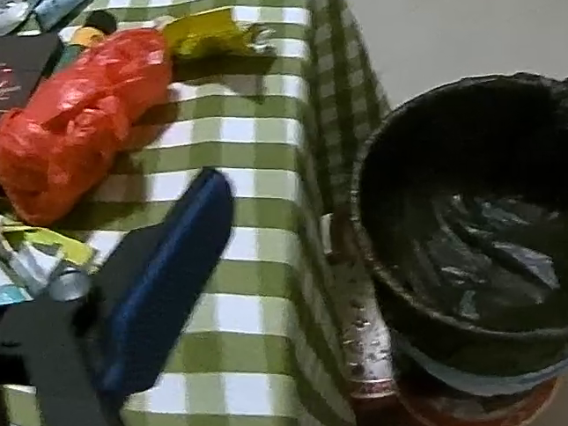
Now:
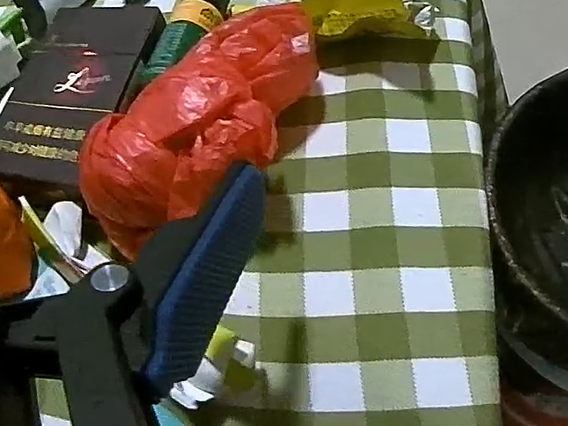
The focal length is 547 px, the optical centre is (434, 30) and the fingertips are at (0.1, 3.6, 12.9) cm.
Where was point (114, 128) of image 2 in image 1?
[15, 117]
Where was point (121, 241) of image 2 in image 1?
[20, 203]
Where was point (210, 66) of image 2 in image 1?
[83, 72]
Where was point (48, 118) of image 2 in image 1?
out of view
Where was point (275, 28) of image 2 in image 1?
[135, 45]
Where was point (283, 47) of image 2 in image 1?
[140, 59]
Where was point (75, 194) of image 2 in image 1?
out of view
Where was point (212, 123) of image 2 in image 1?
[81, 111]
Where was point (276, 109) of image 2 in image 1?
[134, 107]
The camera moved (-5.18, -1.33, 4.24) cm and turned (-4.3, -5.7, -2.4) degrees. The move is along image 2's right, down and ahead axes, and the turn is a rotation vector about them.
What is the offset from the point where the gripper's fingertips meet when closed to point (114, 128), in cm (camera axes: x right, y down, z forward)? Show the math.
Match in image 1: (15, 117)
Lens distortion: too large to triangulate
Depth ≈ 12.8 cm
Right of the camera ≈ -8.7 cm
Down from the camera ≈ 2.7 cm
From the fingertips = (right, down, depth) − fingertips = (-8.7, 2.7, 12.8) − (0.1, 3.6, 12.9) = (-8.8, -0.9, -0.1) cm
Between the fingers? no
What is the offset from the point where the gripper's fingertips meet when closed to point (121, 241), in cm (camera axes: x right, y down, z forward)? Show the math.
Match in image 1: (20, 203)
Lens distortion: too large to triangulate
Depth ≈ 12.5 cm
Right of the camera ≈ -8.7 cm
Down from the camera ≈ 5.9 cm
From the fingertips = (right, down, depth) − fingertips = (-8.7, 5.9, 12.5) − (0.1, 3.6, 12.9) = (-8.8, 2.3, -0.4) cm
Between the fingers? no
